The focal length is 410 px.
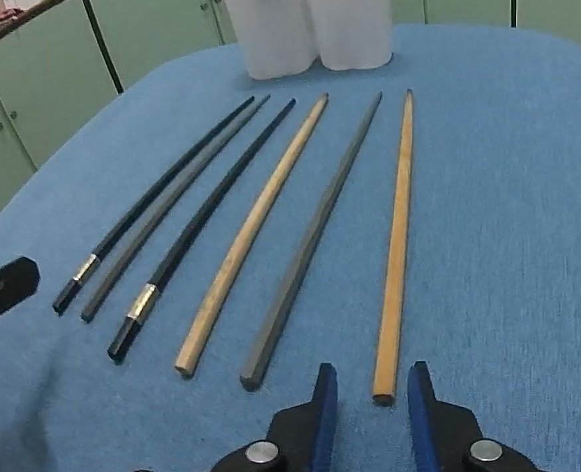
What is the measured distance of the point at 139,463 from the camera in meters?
0.129

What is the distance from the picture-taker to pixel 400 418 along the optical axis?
0.118 m

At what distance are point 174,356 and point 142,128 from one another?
0.290 m

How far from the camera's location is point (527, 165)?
195mm

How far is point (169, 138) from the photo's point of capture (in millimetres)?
338

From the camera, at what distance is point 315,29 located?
341 millimetres

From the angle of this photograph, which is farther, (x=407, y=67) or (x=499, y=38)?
(x=499, y=38)

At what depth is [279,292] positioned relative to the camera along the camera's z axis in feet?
0.553

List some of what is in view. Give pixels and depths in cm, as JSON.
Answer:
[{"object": "grey stick", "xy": [310, 241], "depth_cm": 18.8}, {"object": "tan chopstick", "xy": [395, 257], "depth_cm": 16.6}]

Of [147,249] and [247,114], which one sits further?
[247,114]

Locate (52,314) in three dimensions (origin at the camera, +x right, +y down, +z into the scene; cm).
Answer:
(-14.5, 4.2, 21.0)

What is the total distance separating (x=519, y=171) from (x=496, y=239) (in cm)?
5.8

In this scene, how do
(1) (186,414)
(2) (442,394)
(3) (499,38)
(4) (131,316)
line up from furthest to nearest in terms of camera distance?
(3) (499,38), (4) (131,316), (1) (186,414), (2) (442,394)

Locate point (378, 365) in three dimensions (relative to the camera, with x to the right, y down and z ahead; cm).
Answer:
(2.9, 4.4, 13.2)

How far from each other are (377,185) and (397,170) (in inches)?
0.63

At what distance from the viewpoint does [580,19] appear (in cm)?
119.1

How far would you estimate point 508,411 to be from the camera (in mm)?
107

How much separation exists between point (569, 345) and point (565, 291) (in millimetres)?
26
